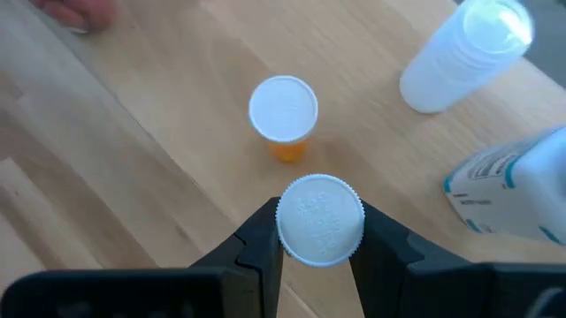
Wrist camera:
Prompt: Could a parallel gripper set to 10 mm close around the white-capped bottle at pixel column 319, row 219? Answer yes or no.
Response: no

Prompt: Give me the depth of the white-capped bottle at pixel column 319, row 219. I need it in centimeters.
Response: about 8.2 cm

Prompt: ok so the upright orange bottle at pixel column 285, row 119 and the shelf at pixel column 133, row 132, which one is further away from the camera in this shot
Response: the shelf

